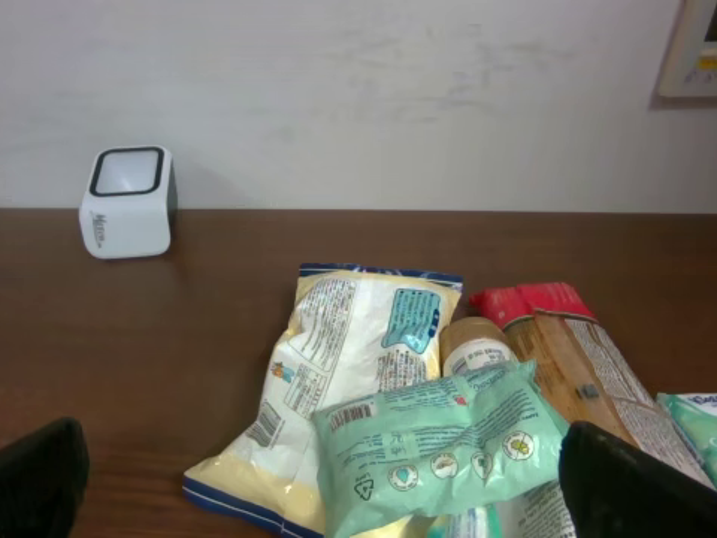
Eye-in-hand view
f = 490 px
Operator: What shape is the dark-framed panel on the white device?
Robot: It is roughly square with rounded corners.
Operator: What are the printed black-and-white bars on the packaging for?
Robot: Scanning to identify the product
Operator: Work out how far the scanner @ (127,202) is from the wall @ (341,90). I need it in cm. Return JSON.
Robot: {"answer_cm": 27.1}
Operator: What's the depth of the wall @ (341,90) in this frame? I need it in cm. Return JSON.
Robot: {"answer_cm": 56.4}
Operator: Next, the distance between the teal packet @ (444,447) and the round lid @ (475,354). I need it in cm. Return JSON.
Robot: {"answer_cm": 9.4}
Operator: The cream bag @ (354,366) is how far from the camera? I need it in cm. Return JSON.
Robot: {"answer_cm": 32.7}
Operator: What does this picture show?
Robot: Several packaged items, including a cream bag and a teal packet, lie on a dark brown surface near a small white device, with a pale wall behind and dark gripper fingers at the edges.
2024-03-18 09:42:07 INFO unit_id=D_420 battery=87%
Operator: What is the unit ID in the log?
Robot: The unit ID is D_420.
